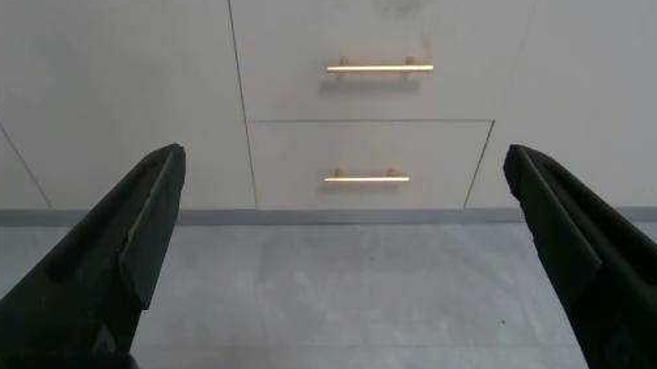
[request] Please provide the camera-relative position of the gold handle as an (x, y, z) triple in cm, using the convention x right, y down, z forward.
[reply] (13.4, -13.6, 60.1)
